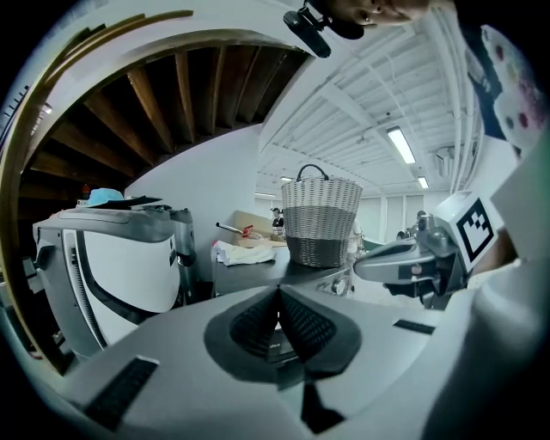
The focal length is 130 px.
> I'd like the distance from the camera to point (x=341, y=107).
1.14 meters
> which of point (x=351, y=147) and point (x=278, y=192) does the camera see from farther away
point (x=278, y=192)
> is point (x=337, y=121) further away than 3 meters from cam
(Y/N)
N
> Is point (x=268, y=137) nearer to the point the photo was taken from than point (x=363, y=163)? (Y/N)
Y
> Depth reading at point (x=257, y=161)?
1.84 meters
